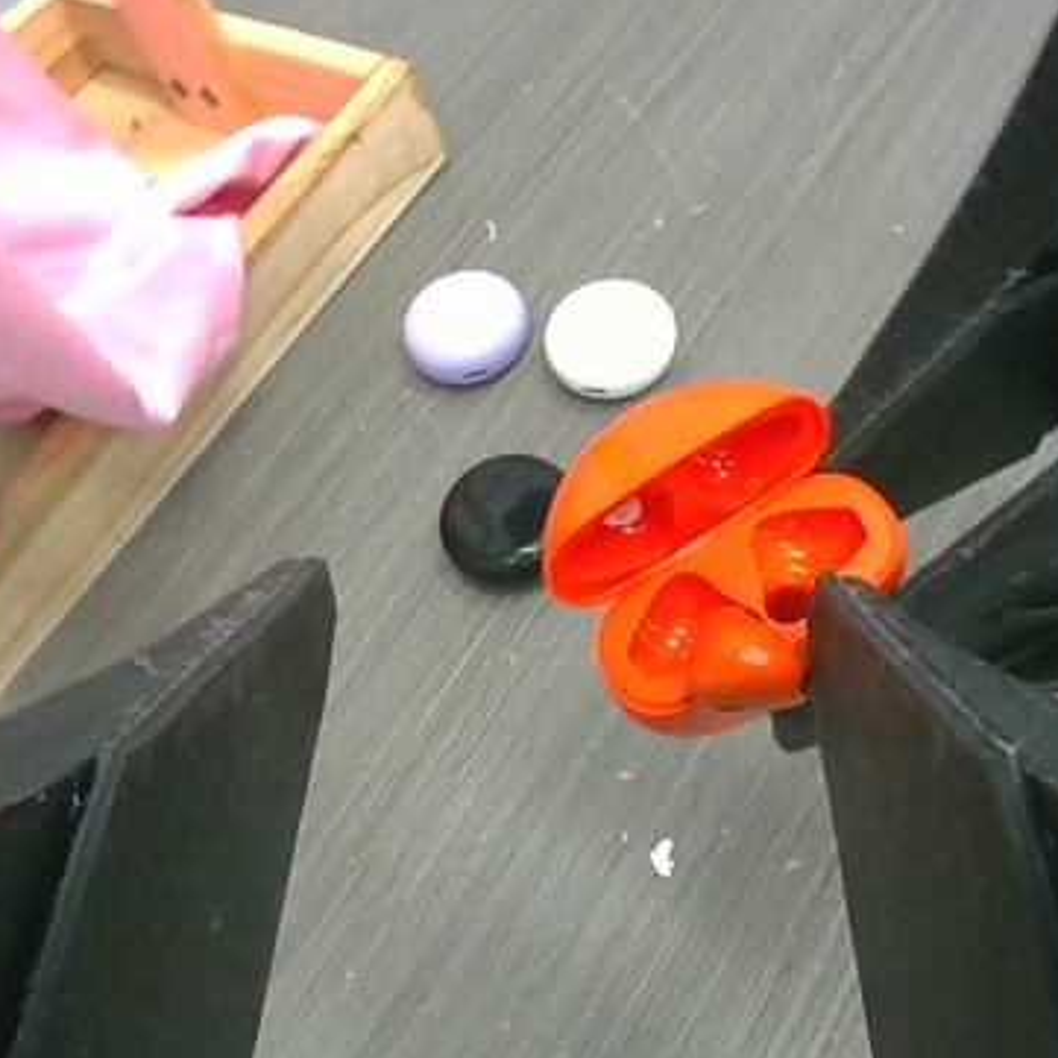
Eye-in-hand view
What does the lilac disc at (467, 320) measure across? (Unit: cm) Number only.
4.7
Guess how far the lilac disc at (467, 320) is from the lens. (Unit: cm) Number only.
43.9
